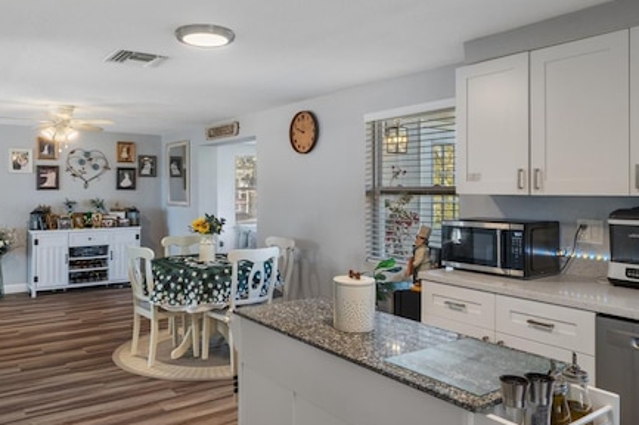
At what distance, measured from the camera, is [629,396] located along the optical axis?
86.1 inches

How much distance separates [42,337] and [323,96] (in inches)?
136

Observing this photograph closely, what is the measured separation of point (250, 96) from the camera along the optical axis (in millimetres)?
4693

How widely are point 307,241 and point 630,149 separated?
2954mm

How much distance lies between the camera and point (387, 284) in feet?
11.4

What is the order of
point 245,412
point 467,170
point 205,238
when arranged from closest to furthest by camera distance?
point 245,412 → point 467,170 → point 205,238

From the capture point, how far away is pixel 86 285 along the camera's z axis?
22.9 feet

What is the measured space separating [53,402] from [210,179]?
409 centimetres

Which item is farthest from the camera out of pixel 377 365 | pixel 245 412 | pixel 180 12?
pixel 180 12

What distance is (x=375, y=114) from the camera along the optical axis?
417 cm

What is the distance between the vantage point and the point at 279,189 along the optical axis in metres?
5.26

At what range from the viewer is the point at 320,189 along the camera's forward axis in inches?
186

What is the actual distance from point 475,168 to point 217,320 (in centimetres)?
259

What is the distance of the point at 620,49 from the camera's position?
97.4 inches

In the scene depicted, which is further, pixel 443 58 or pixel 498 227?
pixel 443 58

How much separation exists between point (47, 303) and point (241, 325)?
16.9ft

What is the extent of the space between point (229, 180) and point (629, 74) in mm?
5413

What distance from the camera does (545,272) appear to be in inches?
114

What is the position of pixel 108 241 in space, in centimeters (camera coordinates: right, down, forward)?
(-294, 40, 707)

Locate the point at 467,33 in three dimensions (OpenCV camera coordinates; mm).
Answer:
(823, -1007, 2930)

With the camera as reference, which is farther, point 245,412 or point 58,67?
point 58,67

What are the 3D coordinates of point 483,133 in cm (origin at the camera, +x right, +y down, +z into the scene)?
(94, -46, 305)

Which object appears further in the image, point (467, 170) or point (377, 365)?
point (467, 170)
